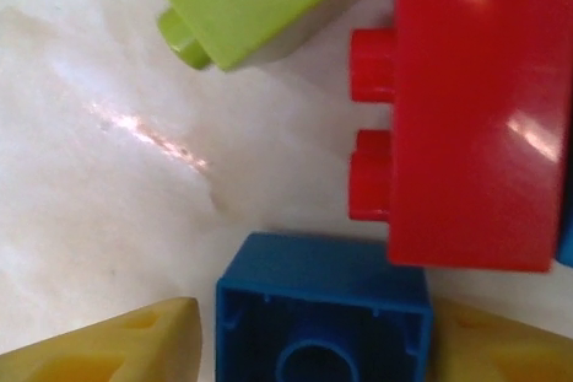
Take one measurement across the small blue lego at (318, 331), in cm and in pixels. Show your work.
Physical size ≈ 3.3 cm
Endpoints: (215, 331), (431, 331)
Size in the image = 431 - 215 = 216 px
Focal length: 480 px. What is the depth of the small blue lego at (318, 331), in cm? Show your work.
Distance from the camera = focal length * physical size / size in the image = 480 * 3.3 / 216 = 7.3 cm
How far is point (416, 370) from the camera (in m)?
0.07
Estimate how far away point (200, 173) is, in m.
0.09
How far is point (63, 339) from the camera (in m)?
0.07
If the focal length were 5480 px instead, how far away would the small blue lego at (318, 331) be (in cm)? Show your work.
Distance from the camera = focal length * physical size / size in the image = 5480 * 3.3 / 216 = 83.7 cm
